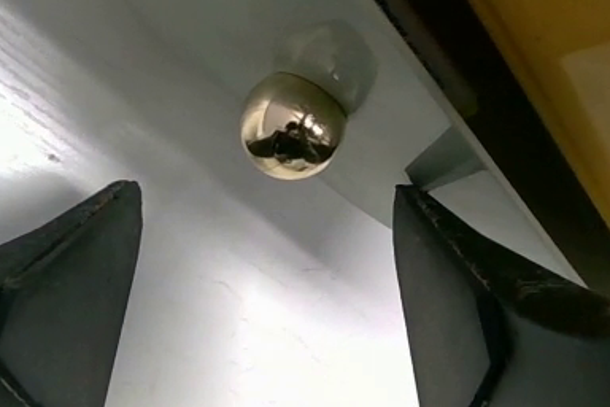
From the end effector fingertips to the round metal knob near (293, 121) it is 2.2 cm.
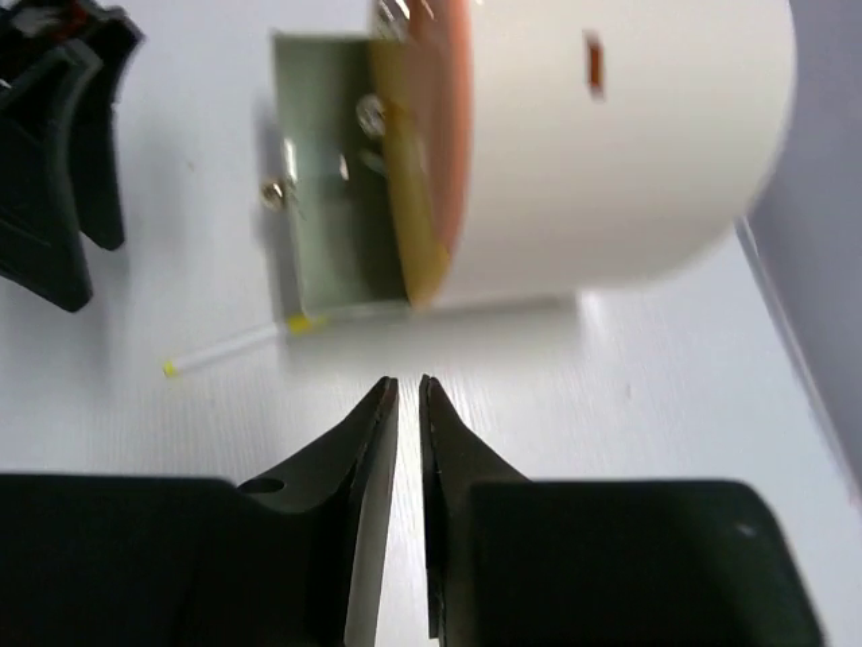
From the end effector fingertips to the pale-yellow marker near (208, 356) it is 28.8 cm.
